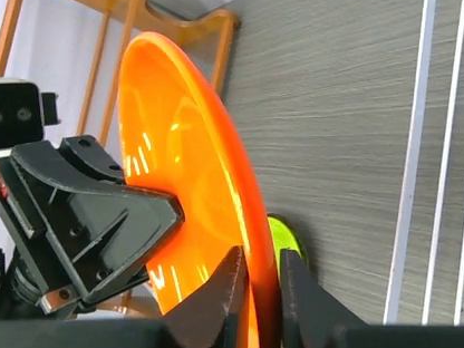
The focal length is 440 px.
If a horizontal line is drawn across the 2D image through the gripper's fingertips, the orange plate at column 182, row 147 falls above it.
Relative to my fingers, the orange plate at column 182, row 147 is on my left.
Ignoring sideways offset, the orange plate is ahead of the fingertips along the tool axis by 6.1cm.
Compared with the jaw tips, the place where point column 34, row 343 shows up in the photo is lower.
